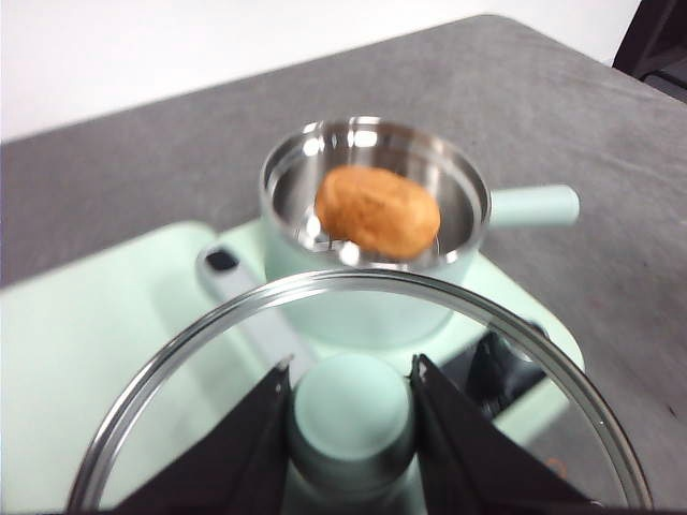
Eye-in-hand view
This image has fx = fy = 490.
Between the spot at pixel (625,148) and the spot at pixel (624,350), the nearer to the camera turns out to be the spot at pixel (624,350).
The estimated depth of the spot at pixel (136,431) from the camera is 0.261 meters.
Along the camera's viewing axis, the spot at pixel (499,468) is 0.074 meters out.
